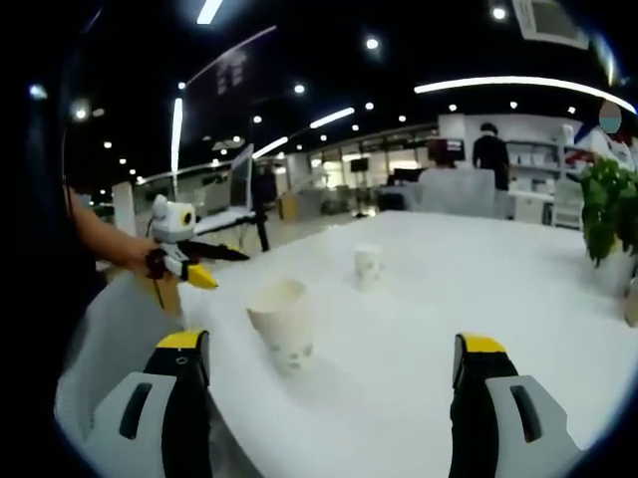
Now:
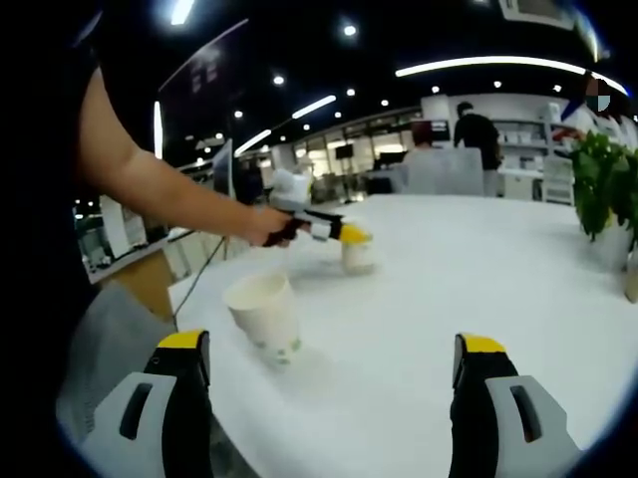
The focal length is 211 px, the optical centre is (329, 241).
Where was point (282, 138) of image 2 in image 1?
[298, 147]
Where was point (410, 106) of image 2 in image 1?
[426, 122]
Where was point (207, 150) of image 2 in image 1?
[224, 152]
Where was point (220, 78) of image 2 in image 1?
[245, 82]
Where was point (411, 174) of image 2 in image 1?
[424, 192]
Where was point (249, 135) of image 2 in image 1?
[266, 141]
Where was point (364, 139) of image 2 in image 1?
[379, 154]
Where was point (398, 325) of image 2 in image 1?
[406, 338]
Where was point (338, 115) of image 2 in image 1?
[355, 127]
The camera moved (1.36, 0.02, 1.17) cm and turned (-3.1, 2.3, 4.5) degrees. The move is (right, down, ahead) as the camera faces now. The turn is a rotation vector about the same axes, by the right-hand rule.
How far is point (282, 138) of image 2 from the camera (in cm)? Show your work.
Same point in image 1: (298, 147)
Lens distortion: too large to triangulate
Depth ≈ 512.9 cm
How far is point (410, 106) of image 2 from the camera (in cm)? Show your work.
Same point in image 1: (426, 122)
Lens distortion: too large to triangulate
Depth ≈ 438.8 cm
